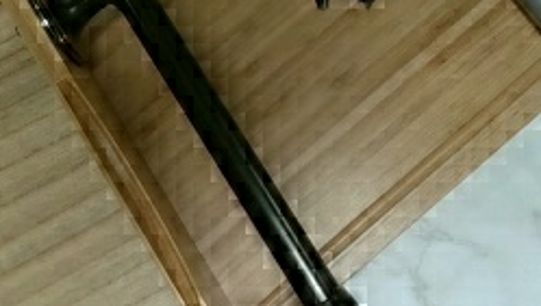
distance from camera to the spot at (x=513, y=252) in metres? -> 0.432
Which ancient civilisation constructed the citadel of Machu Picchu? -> The Inca civilisation constructed Machu Picchu.
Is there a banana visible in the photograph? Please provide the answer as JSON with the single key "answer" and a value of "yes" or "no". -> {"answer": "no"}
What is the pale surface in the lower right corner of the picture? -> A white marble-patterned surface
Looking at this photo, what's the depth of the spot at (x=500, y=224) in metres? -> 0.433
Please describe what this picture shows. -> A long, glossy black handle-like object lies diagonally across a grooved wooden board, with a pale marbled surface visible at the lower right.
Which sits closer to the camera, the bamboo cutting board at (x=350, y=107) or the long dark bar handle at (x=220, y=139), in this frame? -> long dark bar handle
